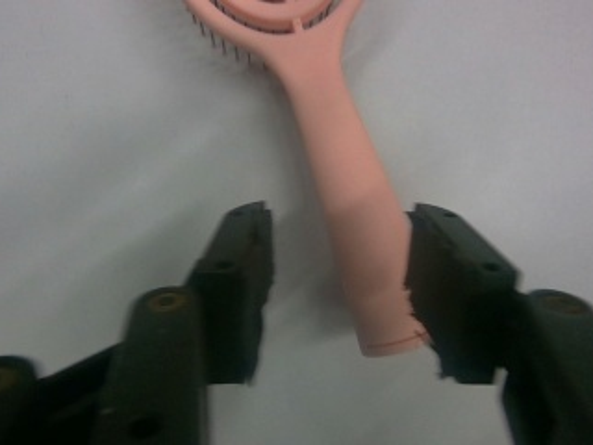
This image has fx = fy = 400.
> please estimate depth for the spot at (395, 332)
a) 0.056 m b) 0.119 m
b
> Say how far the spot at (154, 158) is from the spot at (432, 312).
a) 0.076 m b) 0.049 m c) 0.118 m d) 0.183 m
c
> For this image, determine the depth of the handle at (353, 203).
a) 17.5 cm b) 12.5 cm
b
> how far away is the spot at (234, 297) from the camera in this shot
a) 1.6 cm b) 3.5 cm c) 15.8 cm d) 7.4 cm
d
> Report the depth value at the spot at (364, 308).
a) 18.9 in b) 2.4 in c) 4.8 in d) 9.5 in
c
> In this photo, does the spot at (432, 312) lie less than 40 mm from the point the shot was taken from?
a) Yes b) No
b
